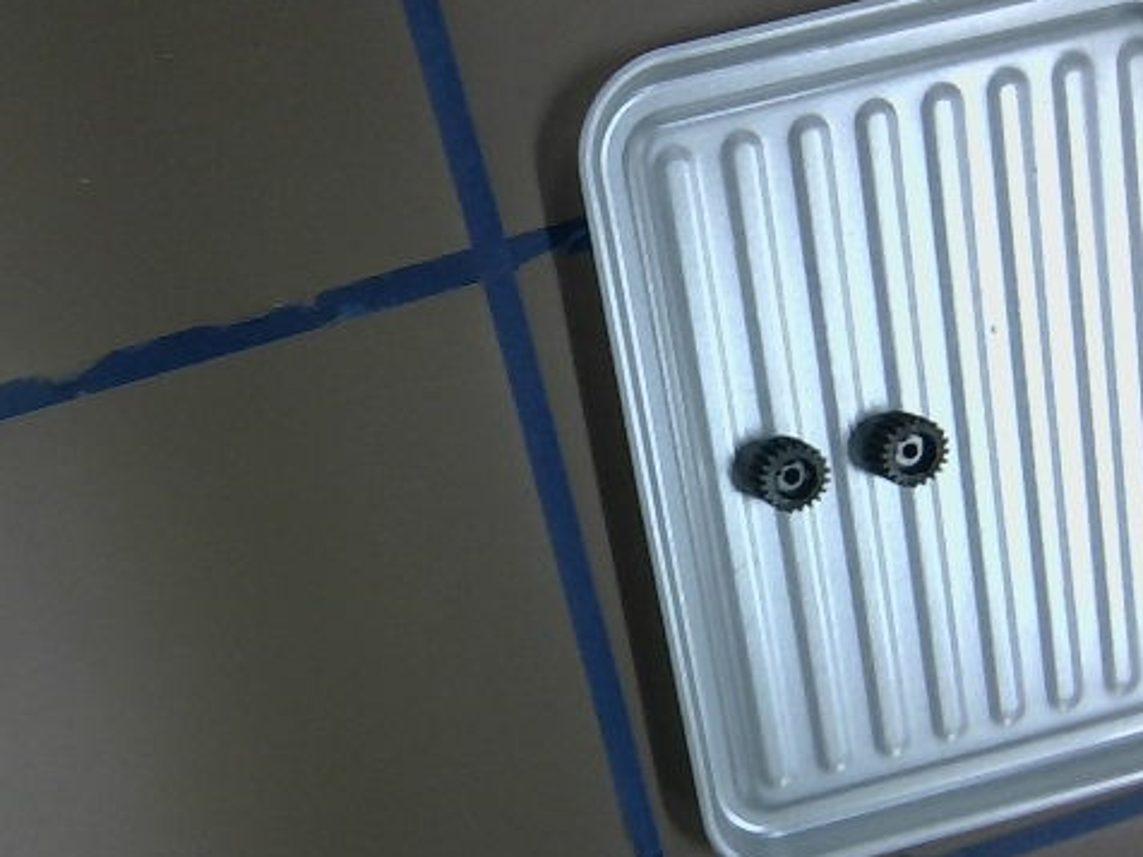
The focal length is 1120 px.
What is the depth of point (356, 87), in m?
0.305
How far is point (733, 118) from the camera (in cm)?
31.6
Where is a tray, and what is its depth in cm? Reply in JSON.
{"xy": [937, 202], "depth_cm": 32.7}
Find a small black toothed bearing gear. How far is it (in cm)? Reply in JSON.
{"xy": [784, 471], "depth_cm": 33.2}
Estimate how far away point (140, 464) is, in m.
0.323
